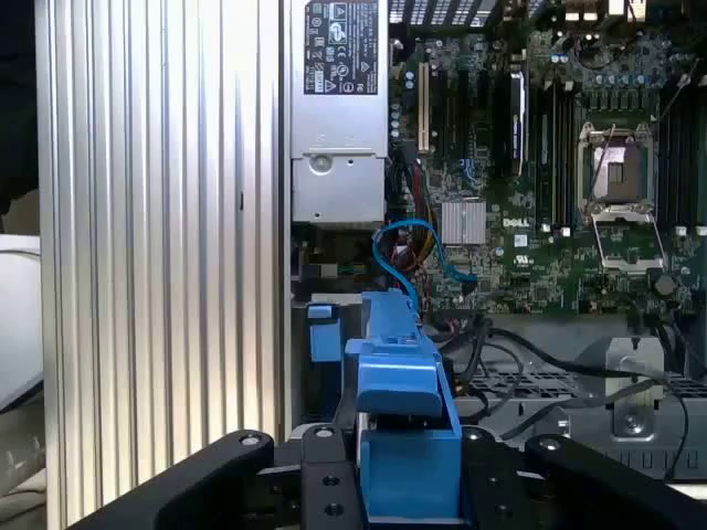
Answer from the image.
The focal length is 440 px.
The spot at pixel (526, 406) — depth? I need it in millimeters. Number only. 367
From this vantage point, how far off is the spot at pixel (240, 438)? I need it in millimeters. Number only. 104
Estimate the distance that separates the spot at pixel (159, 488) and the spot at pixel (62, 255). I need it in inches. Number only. 18.5
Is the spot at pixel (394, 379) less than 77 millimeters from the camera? no
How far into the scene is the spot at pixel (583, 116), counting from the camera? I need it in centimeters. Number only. 43.5
